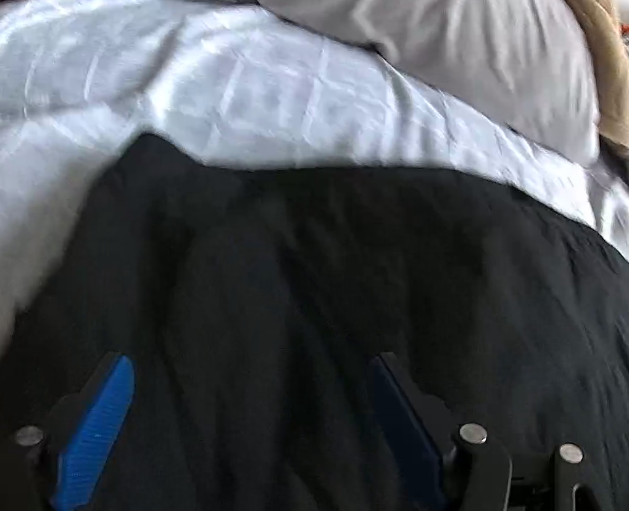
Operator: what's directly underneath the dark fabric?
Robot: the shiny pale bedspread
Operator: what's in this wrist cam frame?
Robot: A black cloth lies on a shiny pale bedspread with a grey pillow behind it, and blue-padded gripper fingers show at the bottom.
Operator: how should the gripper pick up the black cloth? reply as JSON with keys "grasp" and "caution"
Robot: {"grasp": "pinch a fold or edge of the cloth and lift slowly", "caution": "avoid grabbing the bedspread underneath"}
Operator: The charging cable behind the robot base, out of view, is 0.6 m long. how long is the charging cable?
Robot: The charging cable is 0.6 m long.
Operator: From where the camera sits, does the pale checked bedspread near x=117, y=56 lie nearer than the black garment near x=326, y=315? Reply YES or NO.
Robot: NO.
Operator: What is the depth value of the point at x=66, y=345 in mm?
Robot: 143
